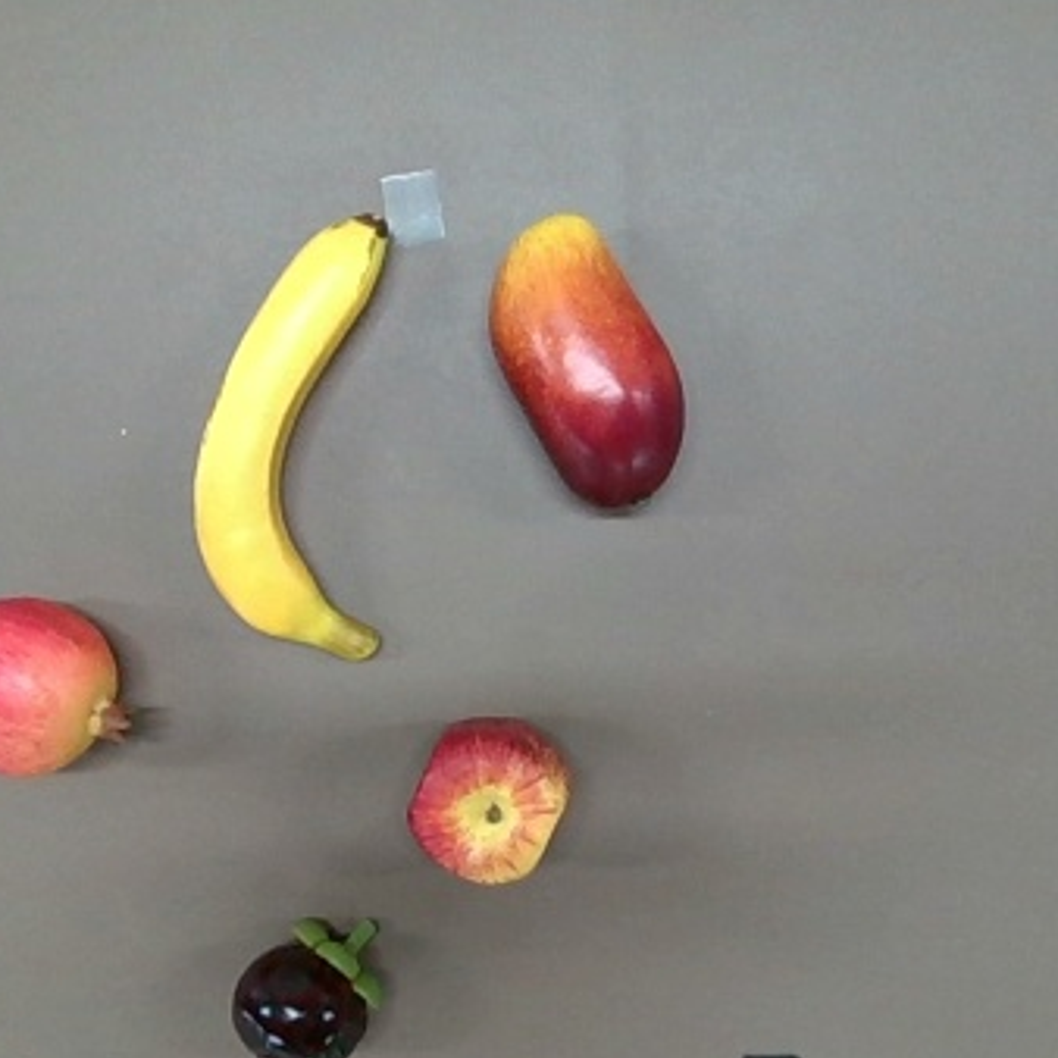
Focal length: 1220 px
[INFO] the fruit group located at (577, 349) span: 11.7 cm
[INFO] object width the fruit group located at (577, 349): 6.1 cm
